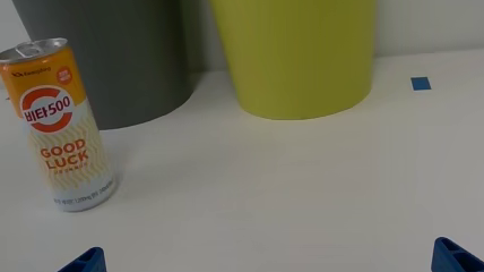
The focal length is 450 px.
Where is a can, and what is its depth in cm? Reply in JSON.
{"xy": [48, 88], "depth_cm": 31.9}
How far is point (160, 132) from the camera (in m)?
0.489
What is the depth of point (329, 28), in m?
0.422
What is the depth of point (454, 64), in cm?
54.9
